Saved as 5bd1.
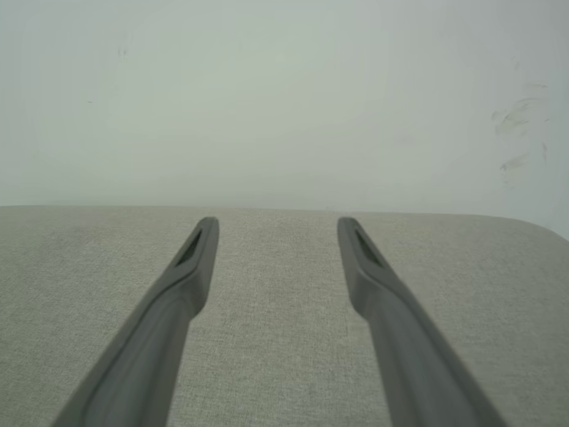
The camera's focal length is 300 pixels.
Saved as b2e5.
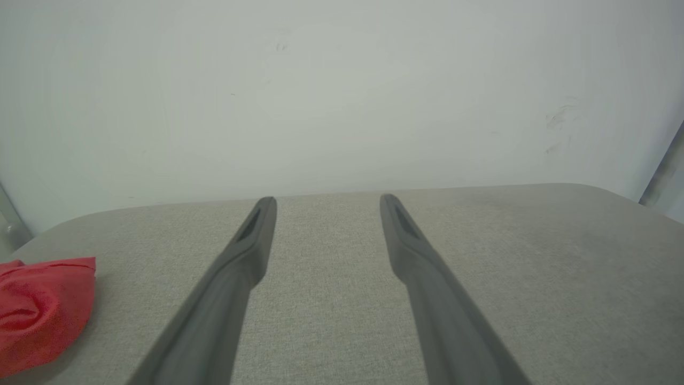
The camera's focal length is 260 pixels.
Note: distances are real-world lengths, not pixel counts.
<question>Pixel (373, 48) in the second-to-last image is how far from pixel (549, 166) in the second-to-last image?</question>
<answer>16.6 in</answer>
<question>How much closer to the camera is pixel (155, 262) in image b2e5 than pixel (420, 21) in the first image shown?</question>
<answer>7.3 in</answer>
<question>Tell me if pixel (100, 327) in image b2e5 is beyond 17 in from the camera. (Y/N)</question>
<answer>N</answer>
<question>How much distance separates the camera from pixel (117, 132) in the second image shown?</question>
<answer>21.5 in</answer>
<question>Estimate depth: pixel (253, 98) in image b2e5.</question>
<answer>22.1 in</answer>
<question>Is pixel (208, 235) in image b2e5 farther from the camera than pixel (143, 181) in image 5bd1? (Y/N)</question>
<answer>N</answer>
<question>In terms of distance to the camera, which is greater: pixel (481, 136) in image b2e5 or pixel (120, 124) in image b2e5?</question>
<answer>pixel (481, 136) in image b2e5</answer>
